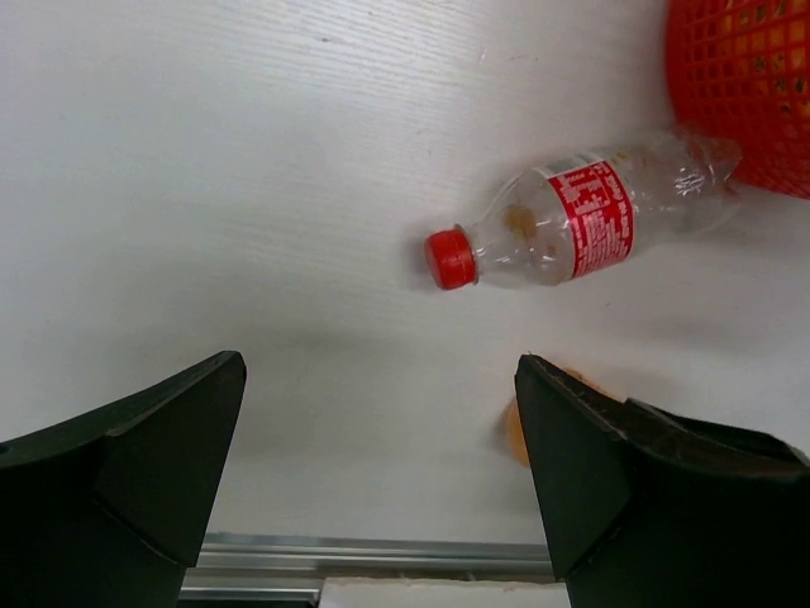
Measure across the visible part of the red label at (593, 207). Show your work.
Real size ~ 4.8 cm
Edges: (583, 167), (608, 265)
Size in pixels = sqrt((608 - 583)**2 + (265 - 167)**2) = 101 px
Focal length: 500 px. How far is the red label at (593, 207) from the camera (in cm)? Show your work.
Distance = focal length * real size / size in pixels = 500 * 4.8 / 101 = 23.8 cm
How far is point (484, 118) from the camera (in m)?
0.264
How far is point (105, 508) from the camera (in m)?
0.081
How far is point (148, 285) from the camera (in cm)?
26.1
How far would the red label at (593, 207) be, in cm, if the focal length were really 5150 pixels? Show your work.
Distance = focal length * real size / size in pixels = 5150 * 4.8 / 101 = 244.8 cm
